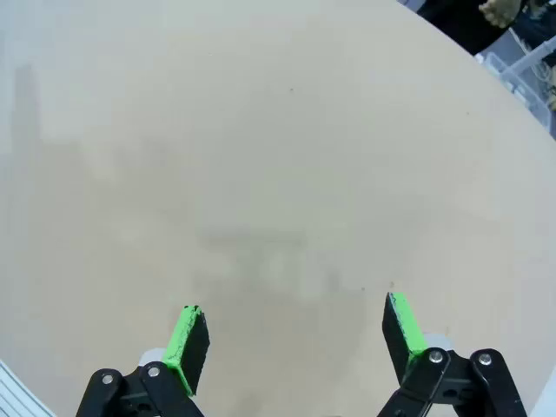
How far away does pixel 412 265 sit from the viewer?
270 millimetres

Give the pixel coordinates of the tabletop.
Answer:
[261,156]

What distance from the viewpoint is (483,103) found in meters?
0.319

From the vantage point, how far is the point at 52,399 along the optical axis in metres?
0.206

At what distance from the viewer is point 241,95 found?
0.923ft

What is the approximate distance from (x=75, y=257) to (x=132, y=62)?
0.632 feet

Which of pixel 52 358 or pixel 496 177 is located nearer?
pixel 52 358

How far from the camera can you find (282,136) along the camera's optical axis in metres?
0.282

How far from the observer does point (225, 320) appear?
246mm

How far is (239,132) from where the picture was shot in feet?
0.907

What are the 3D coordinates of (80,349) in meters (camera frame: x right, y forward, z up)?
(-0.176, 0.217, -0.117)

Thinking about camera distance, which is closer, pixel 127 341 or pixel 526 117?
pixel 127 341

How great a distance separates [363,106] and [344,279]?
6.68 inches

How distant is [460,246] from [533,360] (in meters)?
0.189

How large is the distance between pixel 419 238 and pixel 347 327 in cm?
10.6

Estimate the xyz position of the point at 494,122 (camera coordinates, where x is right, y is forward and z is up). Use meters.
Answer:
(0.262, 0.316, 0.115)

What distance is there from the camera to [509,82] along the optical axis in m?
1.340
